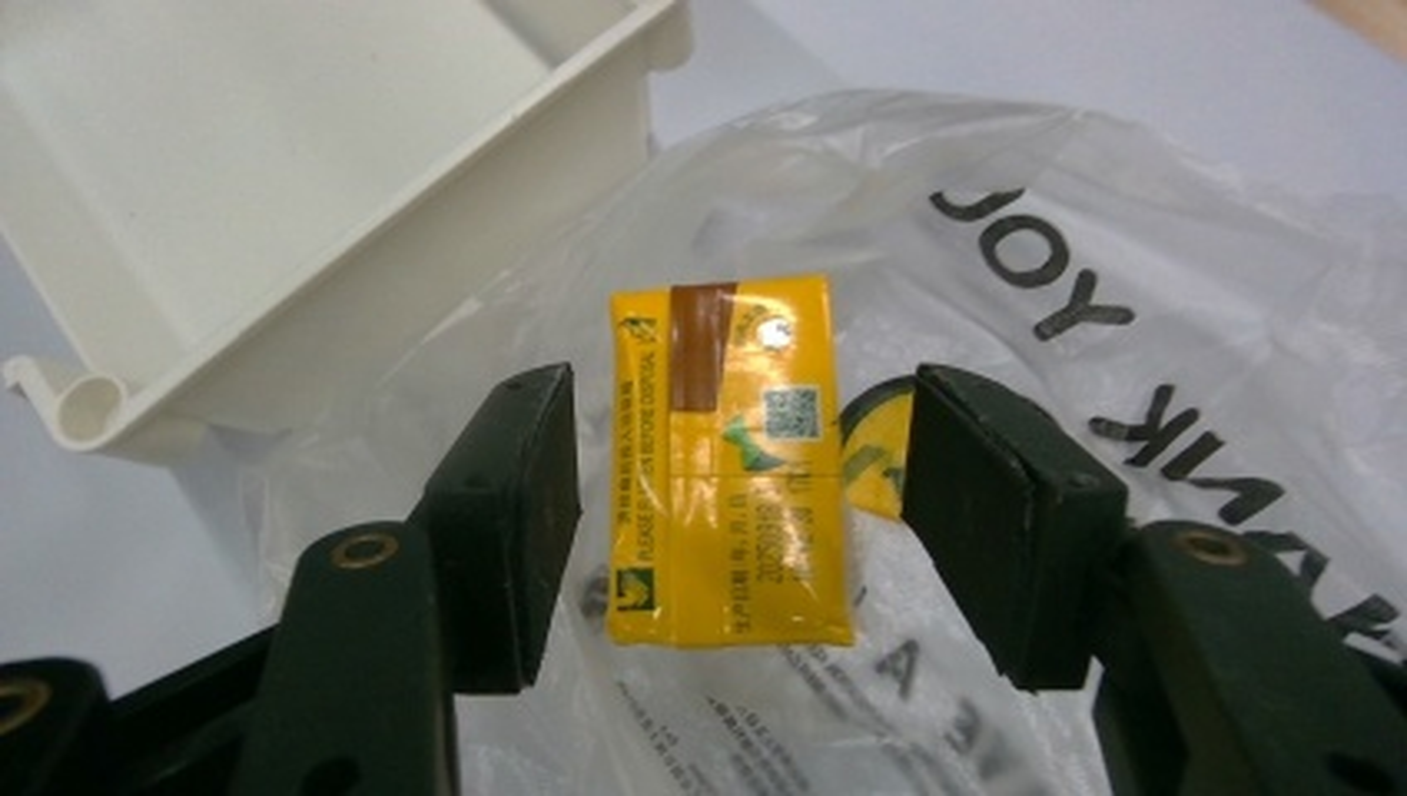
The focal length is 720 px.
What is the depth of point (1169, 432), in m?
0.213
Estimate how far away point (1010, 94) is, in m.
0.256
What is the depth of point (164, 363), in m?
0.248
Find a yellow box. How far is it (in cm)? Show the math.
Location: (725, 475)
Opposite edges: (721, 282), (730, 643)
Span in the image = √((730 - 721)² + (643 - 282)²) = 361 px
True span ≈ 6.2 cm
Distance = focal length · true span / span in the image = 720 · 6.2 / 361 = 12.4 cm
